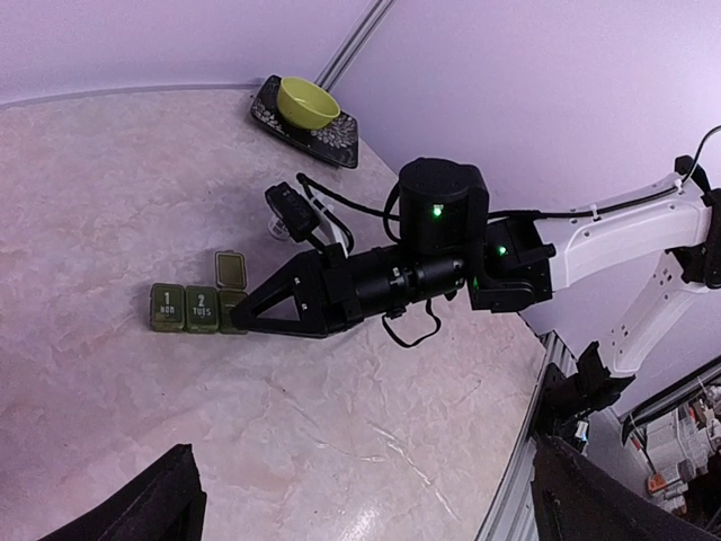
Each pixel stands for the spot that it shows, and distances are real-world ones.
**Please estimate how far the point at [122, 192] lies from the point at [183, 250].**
9.7 centimetres

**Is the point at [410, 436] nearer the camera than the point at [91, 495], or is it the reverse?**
the point at [91, 495]

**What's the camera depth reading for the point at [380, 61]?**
77.2 centimetres

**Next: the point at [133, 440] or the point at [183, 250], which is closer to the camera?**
the point at [133, 440]

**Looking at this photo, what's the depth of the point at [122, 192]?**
35.9 centimetres

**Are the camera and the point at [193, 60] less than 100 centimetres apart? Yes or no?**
yes

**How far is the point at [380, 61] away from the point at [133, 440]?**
80.7 centimetres

